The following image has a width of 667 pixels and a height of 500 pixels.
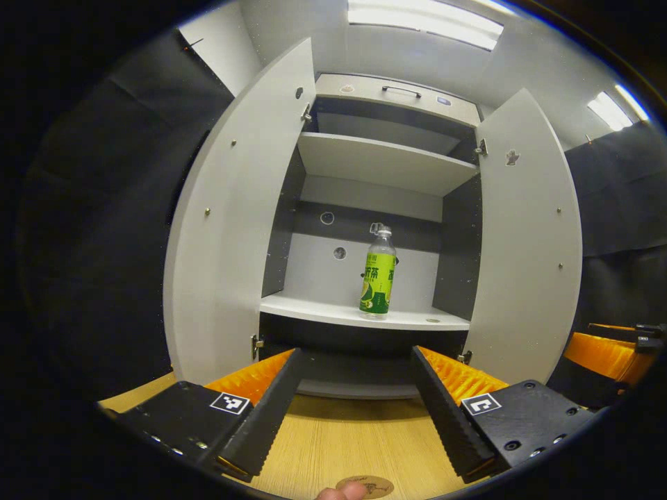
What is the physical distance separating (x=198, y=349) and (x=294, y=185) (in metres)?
0.496

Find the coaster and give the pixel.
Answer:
(370, 484)

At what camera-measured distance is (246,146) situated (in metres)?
0.234

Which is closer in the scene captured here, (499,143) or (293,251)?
(499,143)

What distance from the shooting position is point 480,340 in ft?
1.151

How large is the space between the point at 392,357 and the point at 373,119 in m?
0.830

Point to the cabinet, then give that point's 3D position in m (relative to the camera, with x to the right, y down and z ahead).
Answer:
(388, 104), at (0.129, -0.440, 0.457)

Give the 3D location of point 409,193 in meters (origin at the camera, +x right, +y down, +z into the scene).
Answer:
(0.248, -0.215, 0.682)

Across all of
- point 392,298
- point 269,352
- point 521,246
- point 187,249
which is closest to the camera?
point 187,249

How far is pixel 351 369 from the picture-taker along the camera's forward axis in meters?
0.516

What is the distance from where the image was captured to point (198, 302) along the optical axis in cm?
19.2

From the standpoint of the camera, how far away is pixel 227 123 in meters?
0.173

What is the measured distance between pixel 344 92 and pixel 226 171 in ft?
1.556

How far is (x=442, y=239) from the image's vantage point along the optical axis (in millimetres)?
657

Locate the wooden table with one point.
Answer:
(346, 444)

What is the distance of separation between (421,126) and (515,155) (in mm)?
312

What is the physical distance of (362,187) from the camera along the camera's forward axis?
0.682 metres

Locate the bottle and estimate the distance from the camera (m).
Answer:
[378, 272], 0.422 m

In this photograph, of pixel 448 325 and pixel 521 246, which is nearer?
pixel 521 246

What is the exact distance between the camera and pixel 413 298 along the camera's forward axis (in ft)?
2.183

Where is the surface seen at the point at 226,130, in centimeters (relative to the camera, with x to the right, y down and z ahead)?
(-11.4, -13.8, 17.8)
